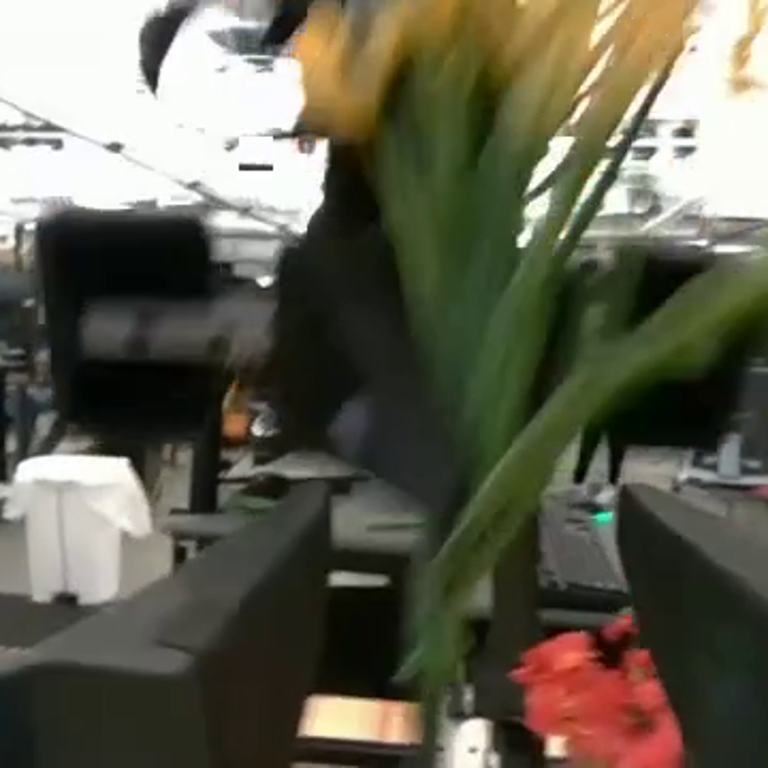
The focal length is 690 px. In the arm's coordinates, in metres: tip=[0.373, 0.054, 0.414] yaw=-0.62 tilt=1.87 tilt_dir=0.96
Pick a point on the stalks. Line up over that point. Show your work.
Stalks: pixel (472, 427)
Where the gripper would land: (479, 510)
Offset right in the image ≈ 0.000 m
Offset up in the image ≈ 0.014 m
Image right, in the arm's axes = (cos(yaw), sin(yaw)) = (cos(-0.62), sin(-0.62)) = (0.814, -0.581)
Image up, in the arm's axes = (-sin(yaw), cos(yaw)) = (0.581, 0.814)
Move = offset right × image right + offset up × image up = 0.000 × (0.814, -0.581) + 0.014 × (0.581, 0.814) = (0.008, 0.011) m
Target = tip + move = (0.373, 0.054) + (0.008, 0.011) = (0.381, 0.065) m
Length of the move = √(0.008² + 0.011²) = 0.014 m
Lined up before the move (within 0.02 m)? 0.014 < 0.02, so yes
